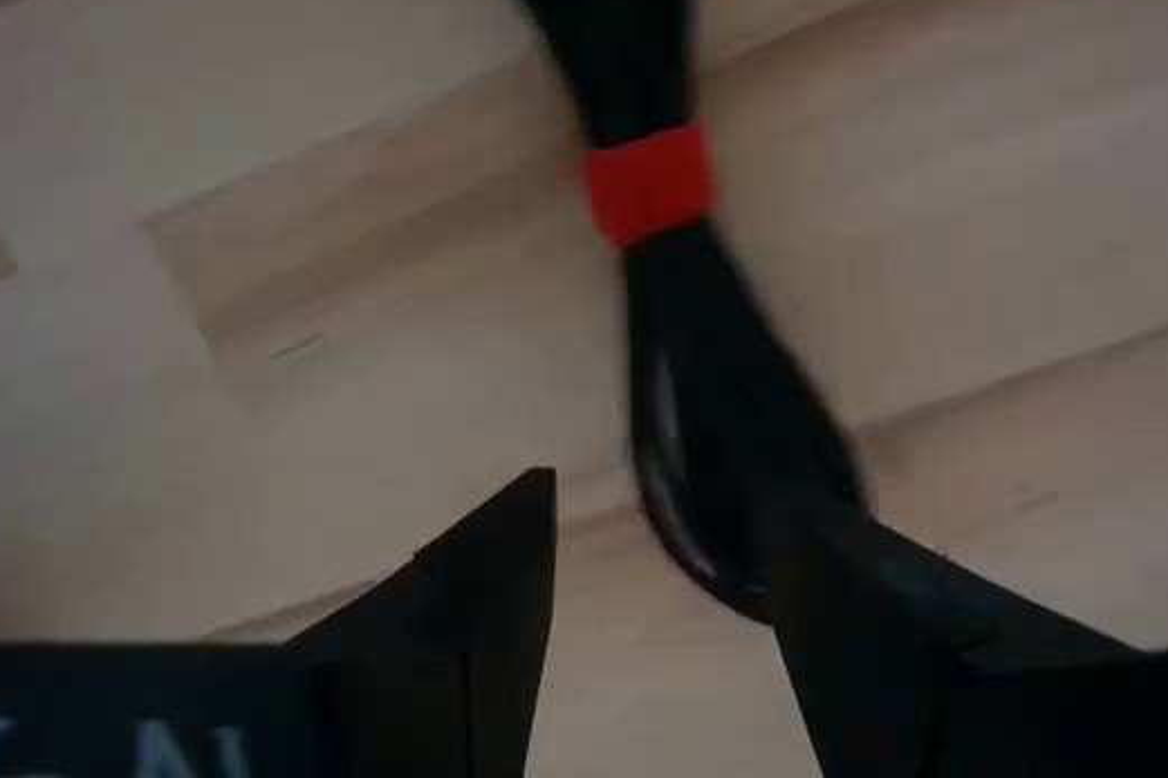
> the red strap, width
[1] 0.034 m
[2] 0.021 m
2
